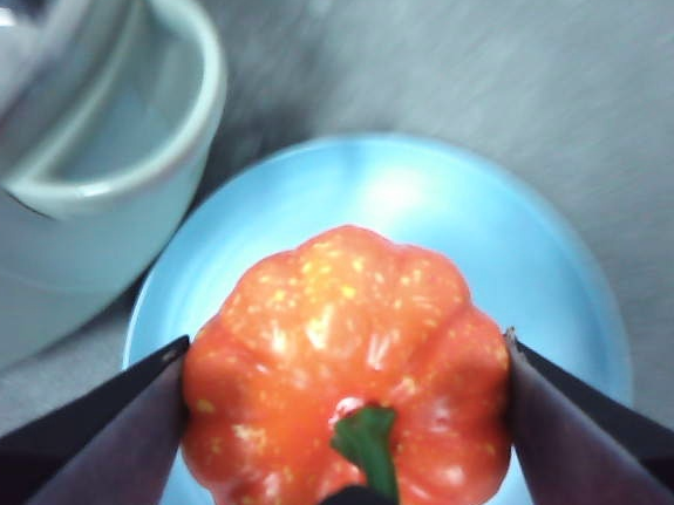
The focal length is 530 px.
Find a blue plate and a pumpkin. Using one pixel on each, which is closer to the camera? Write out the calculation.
Blue plate: at (455, 215), depth ≈ 25.2 cm
Pumpkin: at (348, 373), depth ≈ 10.2 cm
Depths: 10.2 < 25.2
Closer: pumpkin
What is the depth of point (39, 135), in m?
0.133
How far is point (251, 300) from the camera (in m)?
0.111
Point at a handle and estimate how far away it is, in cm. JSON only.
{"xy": [116, 132], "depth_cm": 15.3}
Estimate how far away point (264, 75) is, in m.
0.277
